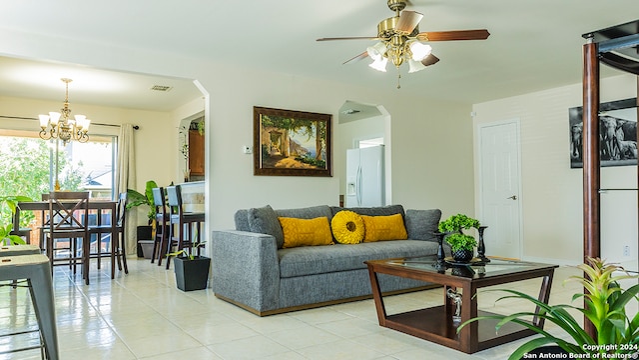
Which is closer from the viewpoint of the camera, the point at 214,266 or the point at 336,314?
the point at 336,314

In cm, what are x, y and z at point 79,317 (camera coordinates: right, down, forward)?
(-178, 102, 345)

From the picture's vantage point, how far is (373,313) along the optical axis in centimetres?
353

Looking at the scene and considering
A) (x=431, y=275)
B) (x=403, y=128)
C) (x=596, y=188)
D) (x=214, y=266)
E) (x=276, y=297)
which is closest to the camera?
(x=596, y=188)

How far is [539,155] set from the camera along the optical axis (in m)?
6.48

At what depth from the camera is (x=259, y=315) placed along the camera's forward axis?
346 centimetres

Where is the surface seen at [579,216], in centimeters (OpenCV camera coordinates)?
(339, 47, 606)

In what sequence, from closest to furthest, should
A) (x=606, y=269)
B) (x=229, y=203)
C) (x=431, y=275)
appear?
1. (x=606, y=269)
2. (x=431, y=275)
3. (x=229, y=203)

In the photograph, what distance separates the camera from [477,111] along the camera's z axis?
23.8 ft

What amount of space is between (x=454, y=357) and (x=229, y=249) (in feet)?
6.74

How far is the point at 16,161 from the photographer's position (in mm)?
6758

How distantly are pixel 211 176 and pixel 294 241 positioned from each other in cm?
141

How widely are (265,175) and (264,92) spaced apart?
948 millimetres

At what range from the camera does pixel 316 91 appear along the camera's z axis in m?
5.73

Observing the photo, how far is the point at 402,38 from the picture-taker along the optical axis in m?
3.44

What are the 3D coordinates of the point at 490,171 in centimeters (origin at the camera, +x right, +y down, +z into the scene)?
(261, -13, 709)

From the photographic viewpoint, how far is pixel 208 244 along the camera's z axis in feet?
16.0

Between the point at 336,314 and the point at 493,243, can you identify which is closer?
the point at 336,314

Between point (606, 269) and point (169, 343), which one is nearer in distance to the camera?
point (606, 269)

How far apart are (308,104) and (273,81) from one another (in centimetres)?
53

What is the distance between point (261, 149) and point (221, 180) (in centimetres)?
60

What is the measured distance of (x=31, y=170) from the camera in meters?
6.88

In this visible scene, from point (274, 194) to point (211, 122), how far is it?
3.58ft
